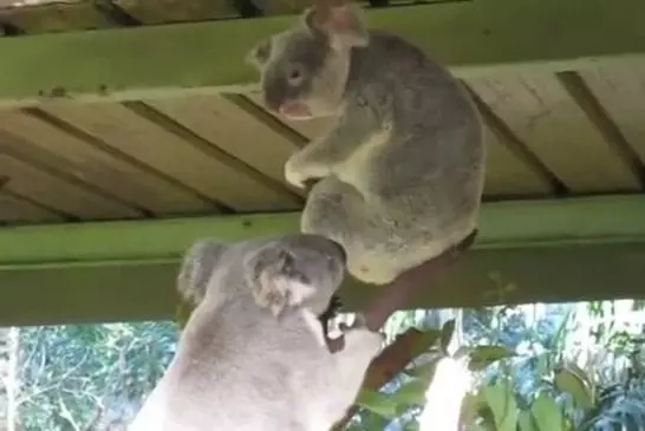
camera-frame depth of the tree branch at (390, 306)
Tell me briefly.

About 3.75 metres.

